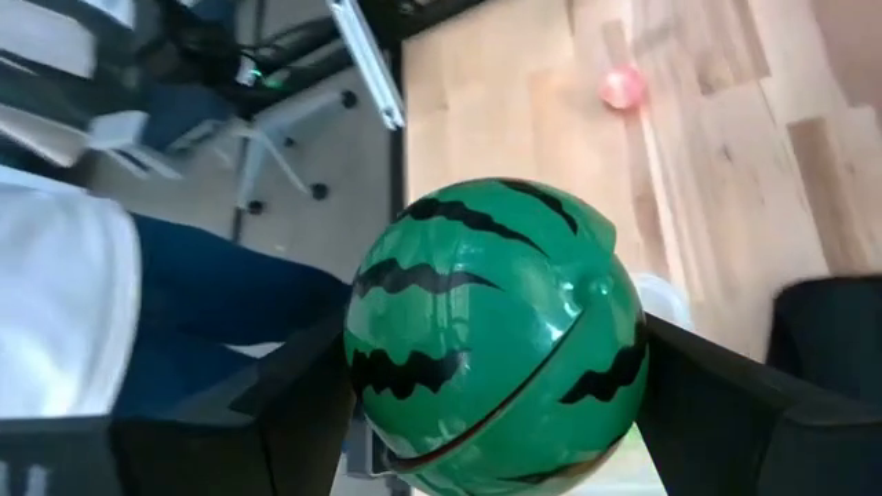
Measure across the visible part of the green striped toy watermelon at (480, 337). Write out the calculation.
Real size ≈ 5.2 cm
Endpoints: (345, 339), (644, 335)
Size in the image = √((644 - 345)² + (339 - 335)²) = 299 px
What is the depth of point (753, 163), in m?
0.30
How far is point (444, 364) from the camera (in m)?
0.07
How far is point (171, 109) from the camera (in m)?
1.44
